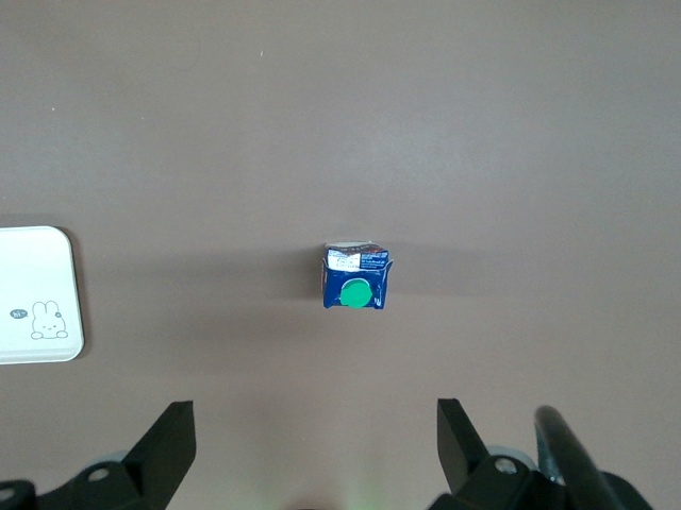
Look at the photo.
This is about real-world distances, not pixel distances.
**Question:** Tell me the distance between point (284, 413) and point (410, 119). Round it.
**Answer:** About 52 centimetres.

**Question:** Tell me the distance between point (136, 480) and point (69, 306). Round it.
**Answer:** About 67 centimetres.

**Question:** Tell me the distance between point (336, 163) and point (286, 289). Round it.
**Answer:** About 21 centimetres.

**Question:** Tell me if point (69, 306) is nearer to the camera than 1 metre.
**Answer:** Yep.

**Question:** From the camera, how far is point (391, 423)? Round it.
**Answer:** About 69 centimetres.

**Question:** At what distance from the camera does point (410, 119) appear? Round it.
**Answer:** About 62 centimetres.

